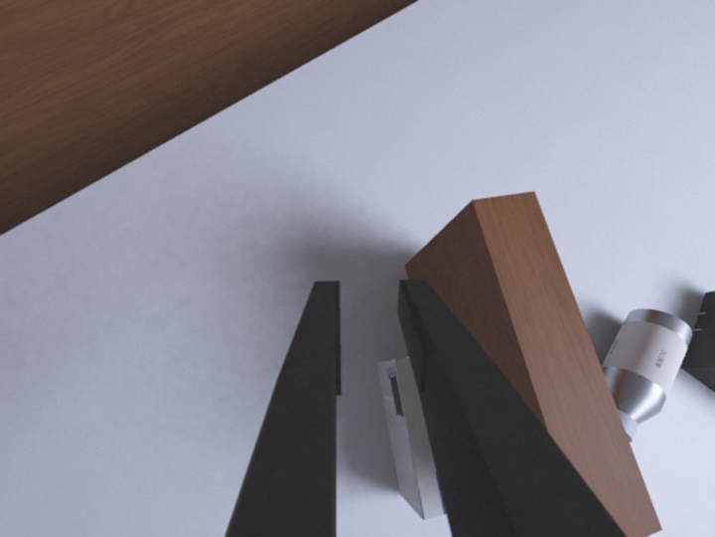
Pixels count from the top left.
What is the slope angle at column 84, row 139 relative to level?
90 degrees
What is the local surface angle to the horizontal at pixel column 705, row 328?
90 degrees
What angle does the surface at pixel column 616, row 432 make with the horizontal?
0 degrees
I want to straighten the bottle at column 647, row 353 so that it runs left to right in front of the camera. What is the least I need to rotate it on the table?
51 degrees
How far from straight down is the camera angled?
19 degrees
